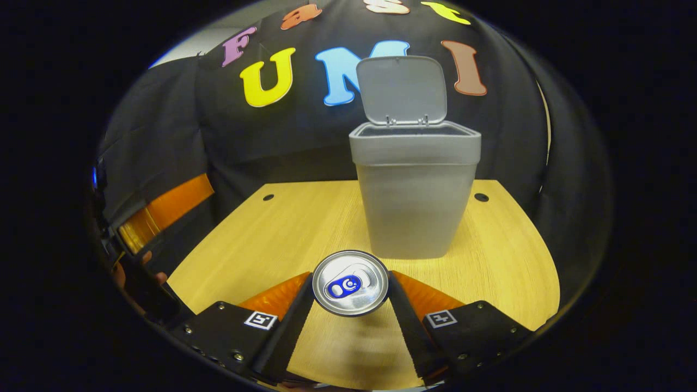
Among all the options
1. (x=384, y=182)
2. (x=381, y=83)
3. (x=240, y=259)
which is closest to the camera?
(x=384, y=182)

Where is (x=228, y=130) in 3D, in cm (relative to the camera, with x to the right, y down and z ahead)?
(-57.0, -37.6, 59.4)

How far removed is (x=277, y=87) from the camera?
48.2 centimetres

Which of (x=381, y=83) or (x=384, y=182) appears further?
(x=381, y=83)

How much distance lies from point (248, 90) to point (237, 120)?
16.9cm

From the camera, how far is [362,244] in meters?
0.41

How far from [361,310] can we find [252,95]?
0.84 meters

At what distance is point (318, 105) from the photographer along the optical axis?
53.1 centimetres

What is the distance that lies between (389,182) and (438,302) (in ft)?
0.64

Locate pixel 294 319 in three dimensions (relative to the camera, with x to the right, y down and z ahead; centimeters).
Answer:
(-3.5, 8.4, 7.9)

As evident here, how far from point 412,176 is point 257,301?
239mm

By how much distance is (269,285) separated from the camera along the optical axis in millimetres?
318

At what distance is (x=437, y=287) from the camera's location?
0.26m

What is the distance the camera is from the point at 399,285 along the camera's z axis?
0.12 m

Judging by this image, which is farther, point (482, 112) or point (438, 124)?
point (482, 112)

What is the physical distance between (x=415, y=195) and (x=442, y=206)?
2.07 inches

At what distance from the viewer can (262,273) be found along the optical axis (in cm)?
35.2

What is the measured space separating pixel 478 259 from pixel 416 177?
27.4 cm

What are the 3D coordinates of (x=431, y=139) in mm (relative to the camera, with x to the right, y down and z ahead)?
(102, -89, 188)

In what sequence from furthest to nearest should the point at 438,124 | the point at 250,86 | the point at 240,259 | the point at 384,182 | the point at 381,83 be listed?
the point at 250,86, the point at 240,259, the point at 438,124, the point at 381,83, the point at 384,182

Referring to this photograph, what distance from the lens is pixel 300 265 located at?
0.37m

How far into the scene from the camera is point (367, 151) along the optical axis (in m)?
0.23

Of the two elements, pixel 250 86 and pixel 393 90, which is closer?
pixel 393 90
